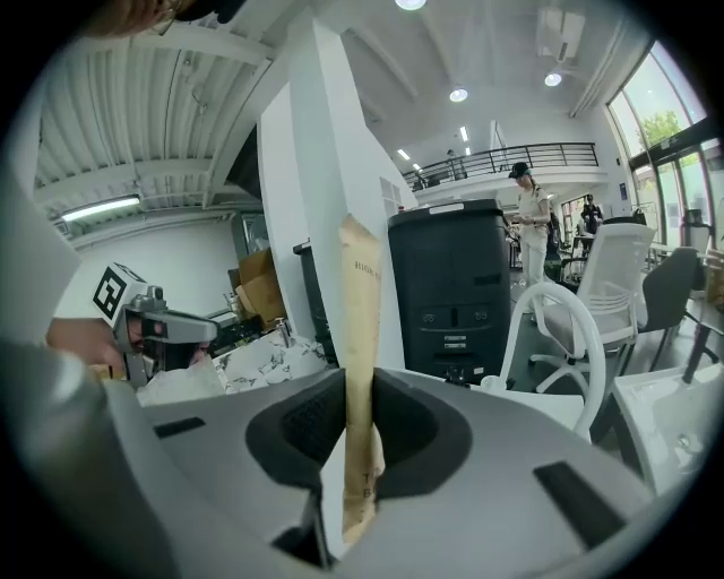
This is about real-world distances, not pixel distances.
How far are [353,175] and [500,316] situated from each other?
82.1 centimetres

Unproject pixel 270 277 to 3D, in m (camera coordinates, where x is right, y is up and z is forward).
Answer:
(-0.822, 0.087, 1.445)

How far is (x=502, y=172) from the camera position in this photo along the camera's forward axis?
352.0 cm

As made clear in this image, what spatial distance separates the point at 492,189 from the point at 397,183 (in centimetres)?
353.5

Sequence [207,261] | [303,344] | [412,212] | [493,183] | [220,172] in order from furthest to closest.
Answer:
[493,183] > [207,261] > [220,172] > [303,344] > [412,212]

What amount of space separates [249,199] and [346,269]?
13.046 feet

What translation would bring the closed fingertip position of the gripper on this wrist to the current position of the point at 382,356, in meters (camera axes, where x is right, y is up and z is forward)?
(0.092, -0.223, 0.539)

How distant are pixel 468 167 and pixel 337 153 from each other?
19.441ft

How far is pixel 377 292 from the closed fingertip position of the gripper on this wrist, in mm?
53

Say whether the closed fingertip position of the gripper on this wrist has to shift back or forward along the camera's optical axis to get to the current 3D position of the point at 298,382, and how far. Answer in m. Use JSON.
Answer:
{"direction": "back", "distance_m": 0.026}

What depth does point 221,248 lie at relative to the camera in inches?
121.16

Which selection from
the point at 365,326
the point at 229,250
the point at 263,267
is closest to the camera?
the point at 365,326

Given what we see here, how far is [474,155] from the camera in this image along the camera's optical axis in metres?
3.810

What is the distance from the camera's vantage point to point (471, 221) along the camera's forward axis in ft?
1.920

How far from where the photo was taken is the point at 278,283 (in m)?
1.379

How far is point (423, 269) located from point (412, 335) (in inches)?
12.74

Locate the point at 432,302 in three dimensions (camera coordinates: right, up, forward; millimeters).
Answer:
(316, -68, 722)

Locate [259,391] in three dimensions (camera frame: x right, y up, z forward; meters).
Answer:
(-0.047, -0.049, 0.065)

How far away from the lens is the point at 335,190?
499 millimetres

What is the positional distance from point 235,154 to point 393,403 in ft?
8.610

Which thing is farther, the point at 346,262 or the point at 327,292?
the point at 327,292

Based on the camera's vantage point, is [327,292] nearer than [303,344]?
Yes

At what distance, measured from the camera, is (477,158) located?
149.81 inches

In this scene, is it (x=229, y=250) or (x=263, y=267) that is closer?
(x=263, y=267)

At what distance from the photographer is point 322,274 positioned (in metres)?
0.635

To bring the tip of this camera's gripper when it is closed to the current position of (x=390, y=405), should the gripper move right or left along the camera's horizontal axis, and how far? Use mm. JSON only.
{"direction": "right", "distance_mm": 24}

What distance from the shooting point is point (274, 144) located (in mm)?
1158
